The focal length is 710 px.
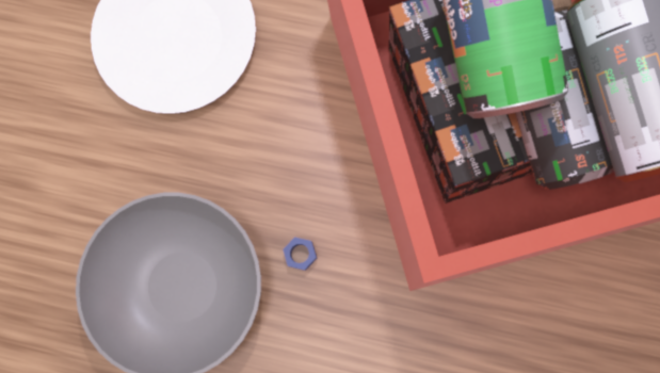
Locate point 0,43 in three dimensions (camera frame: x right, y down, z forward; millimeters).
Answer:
(-309, -134, 681)

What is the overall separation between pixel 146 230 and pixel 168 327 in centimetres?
8.7

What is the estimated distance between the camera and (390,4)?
25.25 inches

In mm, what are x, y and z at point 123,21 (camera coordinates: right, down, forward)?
(-190, -151, 665)

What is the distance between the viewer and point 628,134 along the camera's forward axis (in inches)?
17.31

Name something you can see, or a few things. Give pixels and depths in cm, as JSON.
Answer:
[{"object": "bowl", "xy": [167, 287], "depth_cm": 62.6}, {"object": "can", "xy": [644, 76], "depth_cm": 43.0}, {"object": "nut", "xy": [292, 246], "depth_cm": 61.4}]

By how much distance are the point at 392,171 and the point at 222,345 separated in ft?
0.87

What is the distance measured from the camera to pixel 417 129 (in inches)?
24.97

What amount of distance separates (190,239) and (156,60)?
16.9cm

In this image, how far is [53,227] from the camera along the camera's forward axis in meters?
0.65

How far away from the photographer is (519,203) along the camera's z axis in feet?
2.02

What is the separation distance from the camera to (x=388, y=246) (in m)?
0.62

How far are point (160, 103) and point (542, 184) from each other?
1.114 ft

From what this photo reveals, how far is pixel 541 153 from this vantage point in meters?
0.50

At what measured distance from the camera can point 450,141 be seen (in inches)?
21.03
